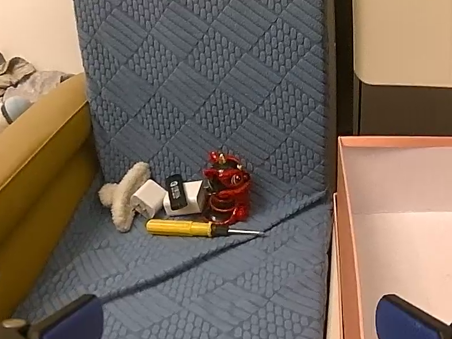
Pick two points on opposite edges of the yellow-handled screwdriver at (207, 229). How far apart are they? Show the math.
Physical size ≈ 15.6 cm
Opposite edges: (146, 226), (263, 233)
Apparent size = √((263 - 146)² + (233 - 226)²) = 117 px
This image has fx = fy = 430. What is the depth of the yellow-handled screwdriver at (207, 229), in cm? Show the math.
Distance from the camera = focal length × physical size / apparent size = 430 × 15.6 / 117 = 57.3 cm
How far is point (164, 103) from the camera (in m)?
0.572
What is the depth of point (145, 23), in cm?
52.6
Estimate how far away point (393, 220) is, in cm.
53.3
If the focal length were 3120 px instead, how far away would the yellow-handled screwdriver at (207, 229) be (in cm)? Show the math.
Distance from the camera = focal length × physical size / apparent size = 3120 × 15.6 / 117 = 416.0 cm
